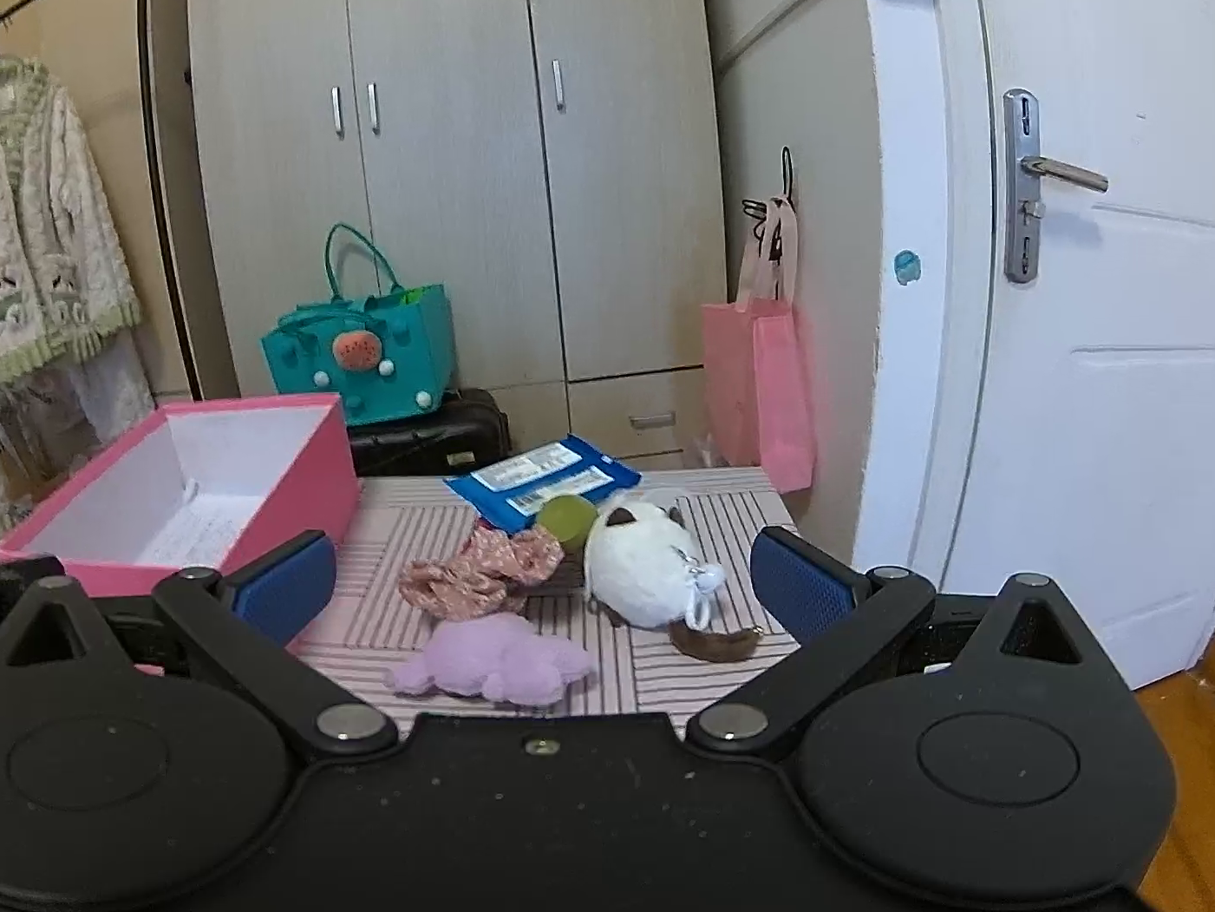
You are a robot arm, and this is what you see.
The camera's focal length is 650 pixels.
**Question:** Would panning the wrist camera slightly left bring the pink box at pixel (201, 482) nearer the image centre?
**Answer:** Yes

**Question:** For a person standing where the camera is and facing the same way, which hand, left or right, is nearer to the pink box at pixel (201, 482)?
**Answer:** Left

